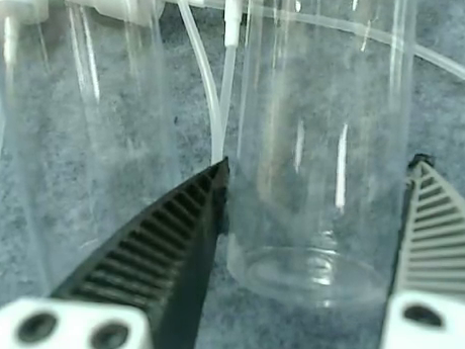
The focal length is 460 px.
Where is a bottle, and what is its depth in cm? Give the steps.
Pixel: (315, 198)
Edges: (244, 77), (409, 93)
Span in the image = √((409 - 244)² + (93 - 77)²) = 166 px
Actual span ≈ 4.8 cm
Depth = focal length × actual span / span in the image = 460 × 4.8 / 166 = 13.3 cm
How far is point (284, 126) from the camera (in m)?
0.131
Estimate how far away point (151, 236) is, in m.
0.100
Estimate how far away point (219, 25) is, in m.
0.150
